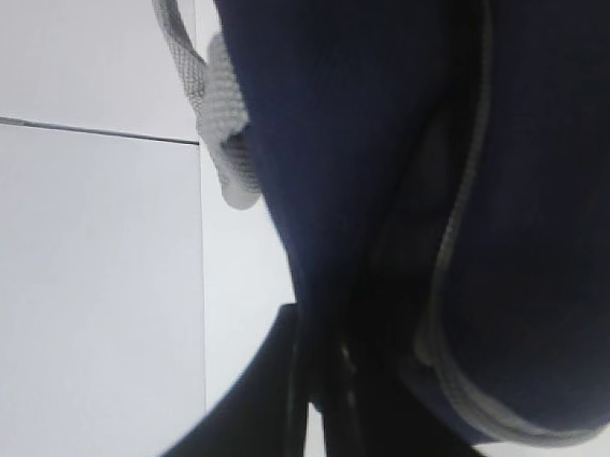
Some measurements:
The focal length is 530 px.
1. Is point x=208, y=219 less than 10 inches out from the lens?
no
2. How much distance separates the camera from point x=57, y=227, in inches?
19.4 inches, roughly.
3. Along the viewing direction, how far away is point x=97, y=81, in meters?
Maybe 0.501 meters.
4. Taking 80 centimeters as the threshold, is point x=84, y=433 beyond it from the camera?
no
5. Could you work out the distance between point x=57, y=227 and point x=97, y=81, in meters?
It comes to 0.142 meters.
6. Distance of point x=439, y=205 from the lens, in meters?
Its depth is about 0.123 meters.
